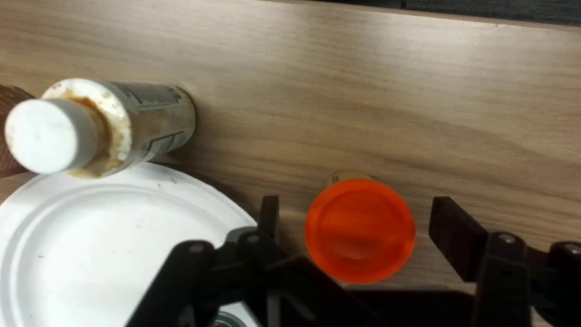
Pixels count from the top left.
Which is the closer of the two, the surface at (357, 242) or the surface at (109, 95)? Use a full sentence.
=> Between the surface at (357, 242) and the surface at (109, 95), the one closer to the camera is the surface at (109, 95).
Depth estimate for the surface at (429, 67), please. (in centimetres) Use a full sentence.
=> The surface at (429, 67) has a depth from the camera of 19.0 cm.
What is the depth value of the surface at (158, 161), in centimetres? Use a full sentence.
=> Along the camera's viewing axis, the surface at (158, 161) is 21.9 cm out.
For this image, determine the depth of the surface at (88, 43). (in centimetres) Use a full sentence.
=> Relative to the camera, the surface at (88, 43) sits at a depth of 20.7 cm.
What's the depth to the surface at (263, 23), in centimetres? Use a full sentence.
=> The surface at (263, 23) appears at a camera distance of 19.4 cm.
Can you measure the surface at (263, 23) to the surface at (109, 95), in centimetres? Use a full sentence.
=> The actual distance between the surface at (263, 23) and the surface at (109, 95) is close to 9.8 cm.
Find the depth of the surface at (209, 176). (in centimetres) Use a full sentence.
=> From the viewpoint of this photo, the surface at (209, 176) is 21.7 cm away.
